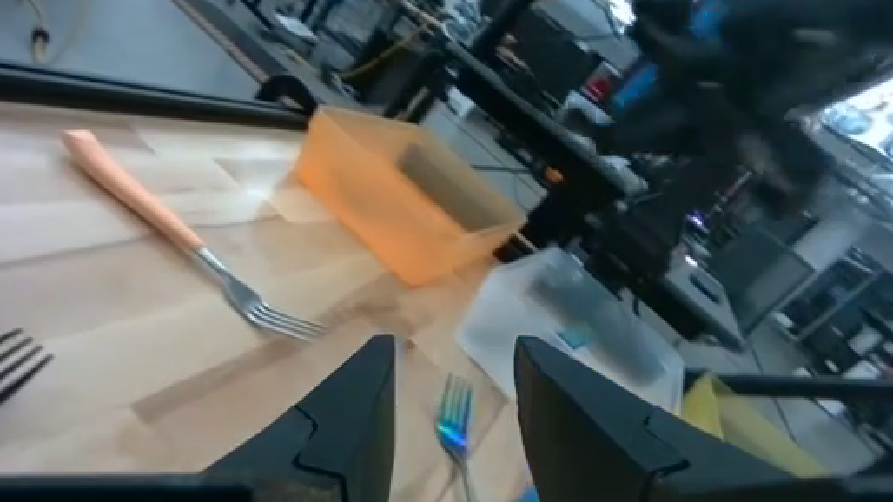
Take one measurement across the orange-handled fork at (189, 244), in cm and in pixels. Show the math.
True size ≈ 19.3 cm
Opposite edges: (63, 140), (304, 339)
Apparent size = √((304 − 63)² + (339 − 140)²) = 313 px
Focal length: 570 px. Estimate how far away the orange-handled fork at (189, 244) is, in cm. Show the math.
Distance = focal length × true size ÷ apparent size = 570 × 19.3 ÷ 313 = 35.1 cm
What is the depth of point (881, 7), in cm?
31.2
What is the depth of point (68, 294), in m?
0.269
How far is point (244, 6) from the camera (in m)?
4.619
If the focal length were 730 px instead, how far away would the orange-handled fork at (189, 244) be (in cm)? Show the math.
Distance = focal length × true size ÷ apparent size = 730 × 19.3 ÷ 313 = 45.0 cm
